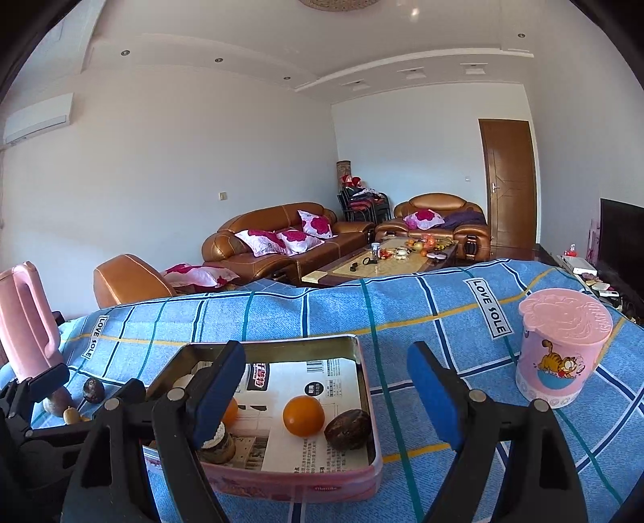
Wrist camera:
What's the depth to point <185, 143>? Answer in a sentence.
The camera is 2.04 meters from point <185, 143>.
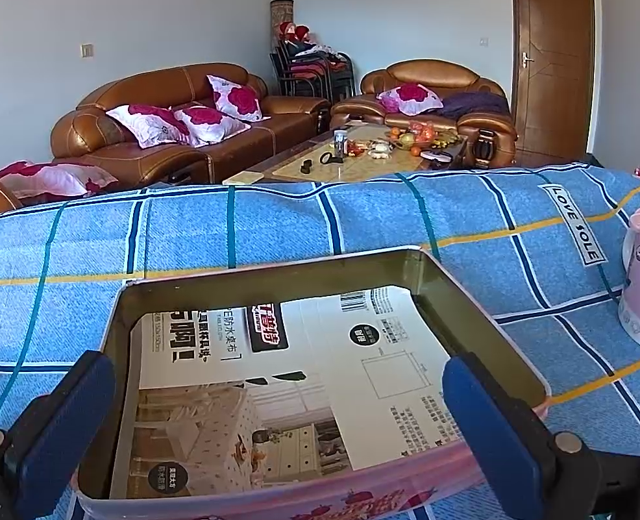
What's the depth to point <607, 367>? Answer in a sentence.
The camera is 0.21 meters from point <607, 367>.
